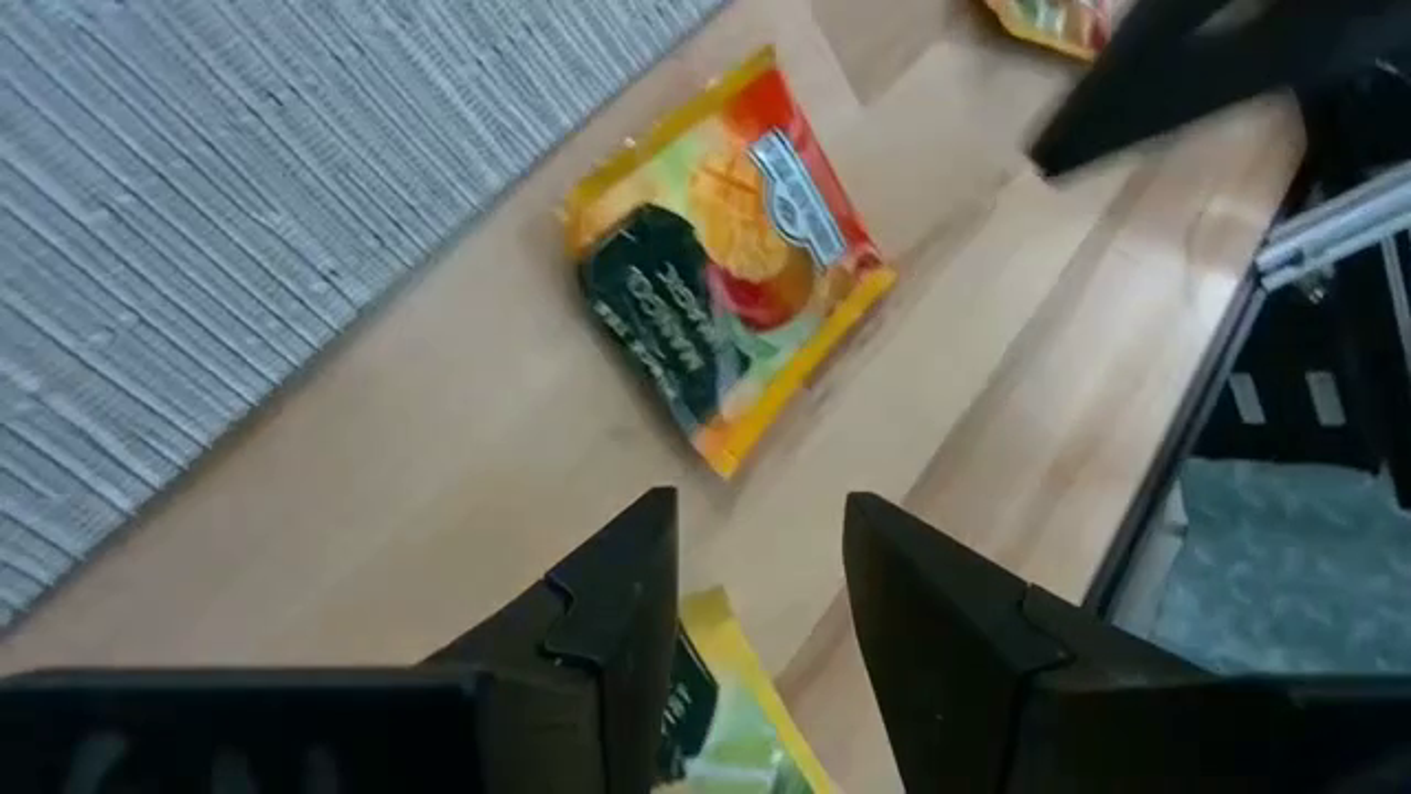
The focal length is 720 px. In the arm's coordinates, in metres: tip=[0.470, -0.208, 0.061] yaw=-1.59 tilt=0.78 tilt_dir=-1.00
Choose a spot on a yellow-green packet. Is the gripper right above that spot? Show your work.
Yellow-green packet: pixel (726, 704)
Where the gripper would land: (619, 507)
Gap right in the image ≈ 0.026 m
Gap up in the image ≈ -0.046 m
Image right, in the arm's axes = (cos(yaw), sin(yaw)) = (cos(-1.59), sin(-1.59)) = (-0.019, -1.000)
Image up, in the arm's axes = (-sin(yaw), cos(yaw)) = (1.000, -0.019)
Move = gap right · image right + gap up · image up = 0.026 · (-0.019, -1.000) + (-0.046) · (1.000, -0.019) = (-0.046, -0.025) m
New position = tip + move = (0.470, -0.208) + (-0.046, -0.025) = (0.424, -0.233) m
Distance to move = √((-0.046)² + (-0.025)²) = 0.052 m
Lined up (within 0.02 m)? 0.052 ≥ 0.02, so no
